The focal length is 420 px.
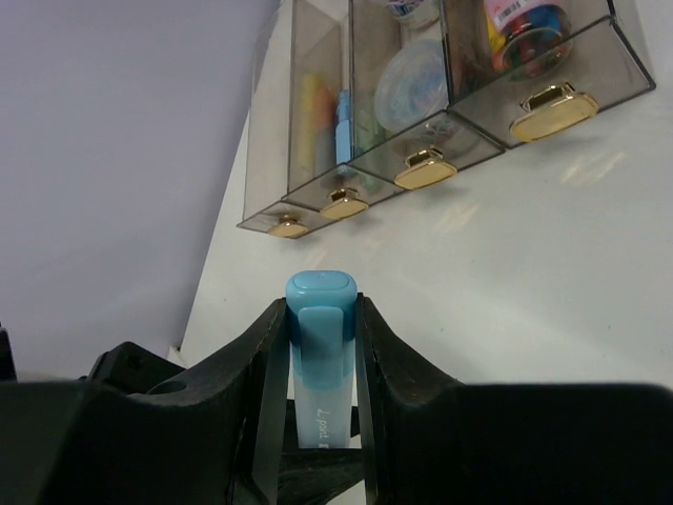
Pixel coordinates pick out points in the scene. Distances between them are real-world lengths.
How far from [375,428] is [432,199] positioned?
24.7 centimetres

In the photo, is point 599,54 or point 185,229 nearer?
point 599,54

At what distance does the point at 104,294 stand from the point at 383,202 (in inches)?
17.25

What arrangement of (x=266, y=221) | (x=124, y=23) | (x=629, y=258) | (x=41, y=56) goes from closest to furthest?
(x=629, y=258) → (x=266, y=221) → (x=41, y=56) → (x=124, y=23)

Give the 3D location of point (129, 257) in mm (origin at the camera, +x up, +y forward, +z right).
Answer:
(-2, 575, -290)

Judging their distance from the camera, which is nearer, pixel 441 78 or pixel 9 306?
pixel 441 78

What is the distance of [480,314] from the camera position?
0.253 metres

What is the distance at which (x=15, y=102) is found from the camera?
0.457m

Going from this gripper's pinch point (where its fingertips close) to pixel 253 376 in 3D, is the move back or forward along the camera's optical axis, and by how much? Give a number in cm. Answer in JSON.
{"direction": "back", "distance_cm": 6.5}

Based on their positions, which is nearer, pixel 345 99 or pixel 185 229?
pixel 345 99

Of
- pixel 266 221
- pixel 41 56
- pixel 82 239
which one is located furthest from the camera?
pixel 82 239

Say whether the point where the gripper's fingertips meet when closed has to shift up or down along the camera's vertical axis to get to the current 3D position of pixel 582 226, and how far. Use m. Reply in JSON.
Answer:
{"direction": "up", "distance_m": 0.034}

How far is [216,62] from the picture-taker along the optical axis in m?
0.567

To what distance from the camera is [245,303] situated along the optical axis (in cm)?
49.5

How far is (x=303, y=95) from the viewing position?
14.99 inches

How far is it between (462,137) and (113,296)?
52.7 centimetres

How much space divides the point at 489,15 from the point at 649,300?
17.2cm

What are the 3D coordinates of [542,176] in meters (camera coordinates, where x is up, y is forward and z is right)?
(0.046, 0.238, 0.117)

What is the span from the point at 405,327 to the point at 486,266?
75mm

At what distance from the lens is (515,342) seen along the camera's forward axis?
23.3cm

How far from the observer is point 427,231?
0.976 ft

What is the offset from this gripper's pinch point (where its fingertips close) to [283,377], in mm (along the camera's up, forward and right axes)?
(-15, -33, -10)

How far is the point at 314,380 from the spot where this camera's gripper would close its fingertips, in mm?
26

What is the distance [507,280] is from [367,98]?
0.162 metres

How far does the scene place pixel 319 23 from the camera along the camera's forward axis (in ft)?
1.338

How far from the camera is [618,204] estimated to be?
0.204 m

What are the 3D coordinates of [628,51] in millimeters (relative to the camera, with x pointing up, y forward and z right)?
(88, 176, 124)
